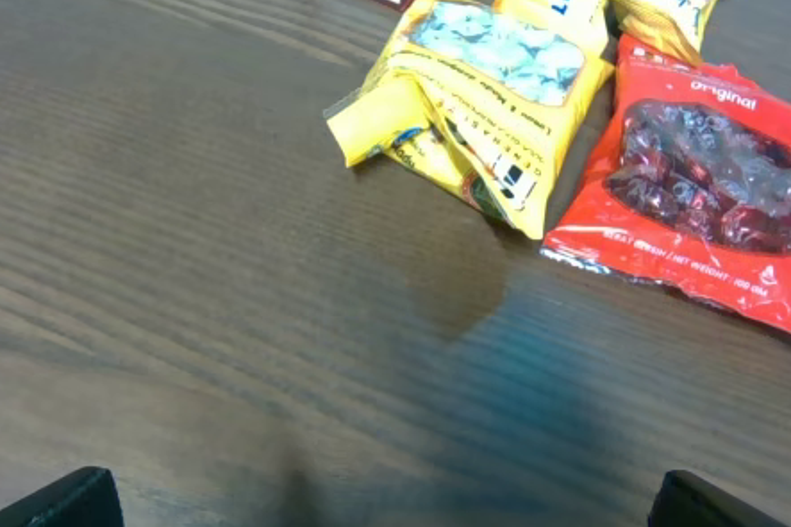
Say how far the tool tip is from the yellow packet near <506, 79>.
Something like 20.7 cm.
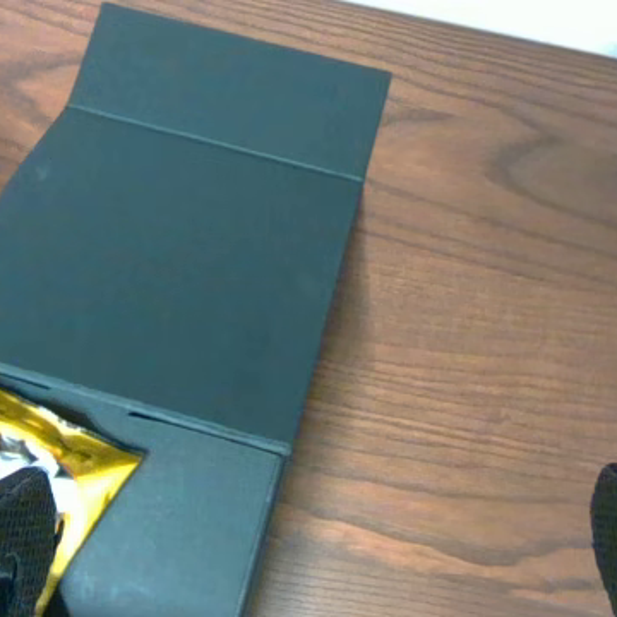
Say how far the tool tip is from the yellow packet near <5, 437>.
Something like 28.4 cm.
